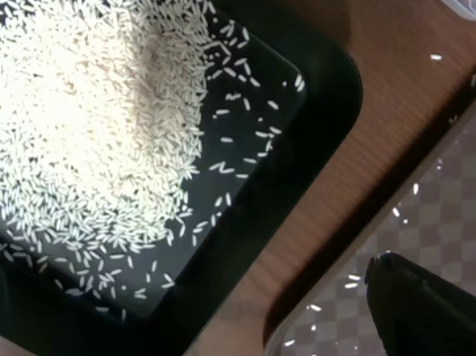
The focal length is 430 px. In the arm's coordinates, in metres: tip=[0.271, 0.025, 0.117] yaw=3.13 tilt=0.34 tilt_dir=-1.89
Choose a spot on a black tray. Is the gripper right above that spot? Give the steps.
Black tray: pixel (325, 88)
Going straight down, the gripper lands at: (156, 162)
Gap right in the image: about 0.084 m
Gap up in the image: about 0.038 m
Image right, in the arm's axes = (cos(yaw), sin(yaw)) = (cos(3.13), sin(3.13)) = (-1.000, 0.012)
Image up, in the arm's axes = (-sin(yaw), cos(yaw)) = (-0.012, -1.000)
Move = gap right * image right + gap up * image up = 0.084 * (-1.000, 0.012) + 0.038 * (-0.012, -1.000) = (-0.084, -0.037) m
New position = tip + move = (0.271, 0.025) + (-0.084, -0.037) = (0.187, -0.012) m
Length of the move = sqrt((-0.084)^2 + (-0.037)^2) = 0.092 m
Lined up (within 0.02 m)? 0.092 >= 0.02, so no
